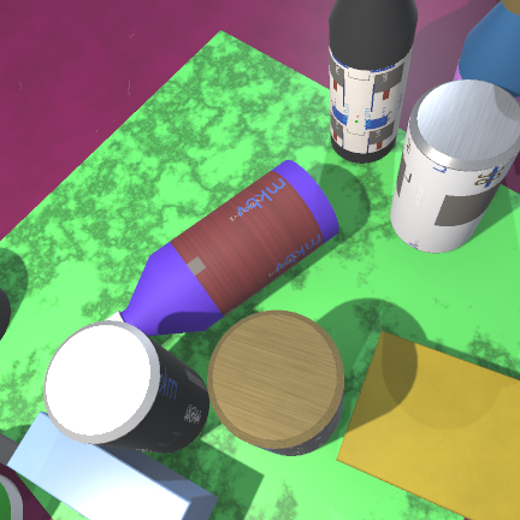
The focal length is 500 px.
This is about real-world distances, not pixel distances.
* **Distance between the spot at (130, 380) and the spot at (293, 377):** 8.5cm
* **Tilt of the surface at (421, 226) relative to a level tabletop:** 90°
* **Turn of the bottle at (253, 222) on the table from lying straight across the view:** 36°
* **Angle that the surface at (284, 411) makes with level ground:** 0°
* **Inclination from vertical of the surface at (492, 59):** 24°
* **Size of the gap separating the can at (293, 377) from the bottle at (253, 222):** 3.7cm
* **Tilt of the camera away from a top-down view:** 25°
